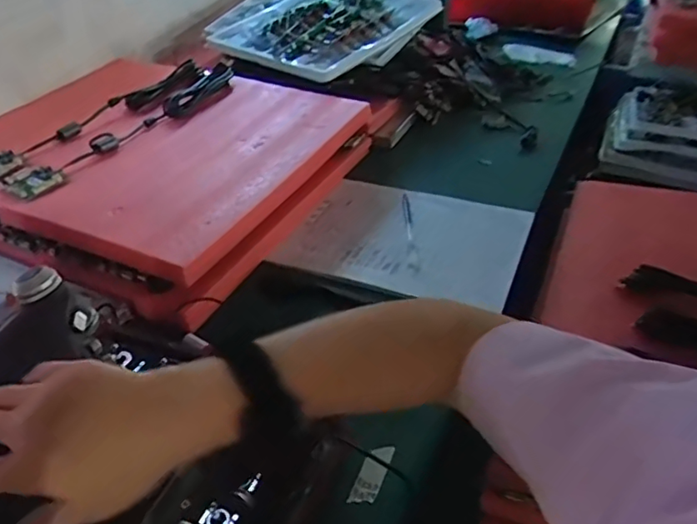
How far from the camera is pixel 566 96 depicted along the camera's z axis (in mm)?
1010

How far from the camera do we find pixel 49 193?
25.27 inches

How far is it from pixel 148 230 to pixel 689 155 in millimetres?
810

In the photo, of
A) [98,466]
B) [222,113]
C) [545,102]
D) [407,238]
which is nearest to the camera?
[98,466]

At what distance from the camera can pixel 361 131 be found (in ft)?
2.718

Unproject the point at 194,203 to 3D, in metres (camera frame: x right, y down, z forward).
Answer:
(-0.172, -0.066, 0.639)

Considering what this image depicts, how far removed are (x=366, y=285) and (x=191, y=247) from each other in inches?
7.58

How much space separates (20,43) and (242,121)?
36.1 cm

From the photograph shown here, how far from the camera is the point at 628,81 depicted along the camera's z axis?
3.506 ft

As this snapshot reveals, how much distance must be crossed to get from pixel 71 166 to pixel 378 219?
37.6 centimetres

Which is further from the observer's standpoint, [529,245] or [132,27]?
[132,27]

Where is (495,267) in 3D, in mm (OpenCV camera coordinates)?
(173, 6, 671)

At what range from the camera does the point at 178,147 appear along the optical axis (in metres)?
0.740

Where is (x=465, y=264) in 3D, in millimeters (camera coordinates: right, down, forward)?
(139, 2, 680)

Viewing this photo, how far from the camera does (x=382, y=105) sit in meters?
0.910

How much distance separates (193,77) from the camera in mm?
880

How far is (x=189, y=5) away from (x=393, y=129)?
0.551 metres

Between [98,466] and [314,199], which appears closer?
[98,466]

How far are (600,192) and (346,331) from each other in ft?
1.949

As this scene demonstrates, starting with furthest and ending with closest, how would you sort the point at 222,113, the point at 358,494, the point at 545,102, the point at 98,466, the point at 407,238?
the point at 545,102
the point at 222,113
the point at 407,238
the point at 358,494
the point at 98,466

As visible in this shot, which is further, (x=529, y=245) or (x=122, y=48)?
(x=122, y=48)

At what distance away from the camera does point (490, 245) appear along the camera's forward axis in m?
0.694

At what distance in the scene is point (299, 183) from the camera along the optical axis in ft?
2.363
